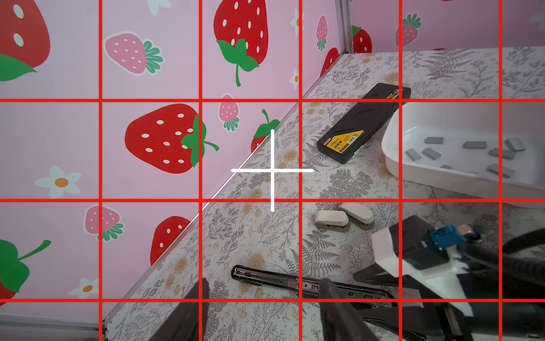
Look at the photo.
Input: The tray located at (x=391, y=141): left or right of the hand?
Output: Right
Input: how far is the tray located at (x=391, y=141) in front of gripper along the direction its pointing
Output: 13.0 inches
